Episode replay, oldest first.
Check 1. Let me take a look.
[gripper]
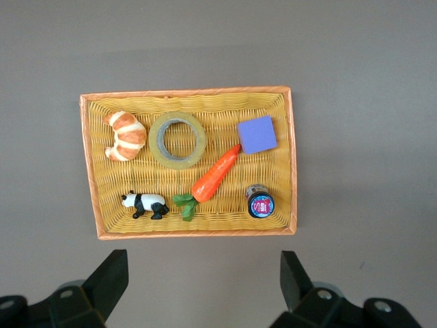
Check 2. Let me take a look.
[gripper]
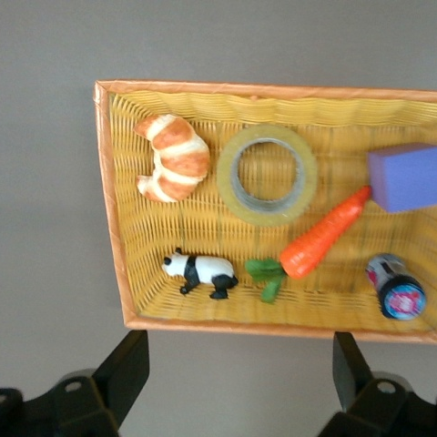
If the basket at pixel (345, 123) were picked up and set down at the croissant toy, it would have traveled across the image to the left.
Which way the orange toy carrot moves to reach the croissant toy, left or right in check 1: left.
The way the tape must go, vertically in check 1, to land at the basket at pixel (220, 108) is up.
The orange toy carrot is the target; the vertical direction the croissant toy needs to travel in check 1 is down.
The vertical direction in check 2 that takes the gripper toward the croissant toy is up.
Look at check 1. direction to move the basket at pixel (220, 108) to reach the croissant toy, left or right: left
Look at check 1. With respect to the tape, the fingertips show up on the right side of the frame.
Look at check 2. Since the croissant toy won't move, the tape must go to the left in the image to meet it.
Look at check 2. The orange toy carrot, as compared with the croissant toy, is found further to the right in the image.
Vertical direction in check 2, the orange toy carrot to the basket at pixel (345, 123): up.
